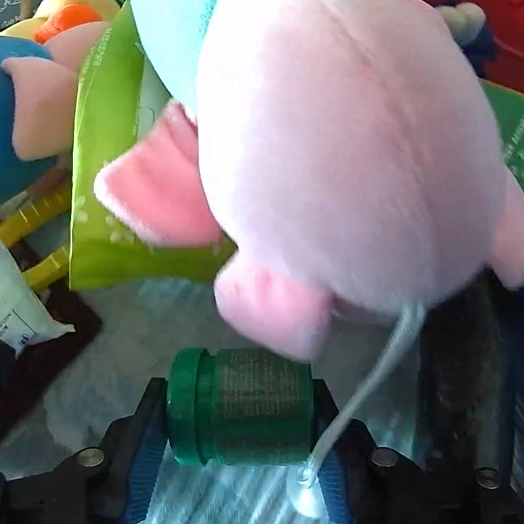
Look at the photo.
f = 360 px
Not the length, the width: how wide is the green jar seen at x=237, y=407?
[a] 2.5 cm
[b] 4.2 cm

[b] 4.2 cm

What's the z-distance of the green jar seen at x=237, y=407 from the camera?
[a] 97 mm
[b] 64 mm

[a] 97 mm

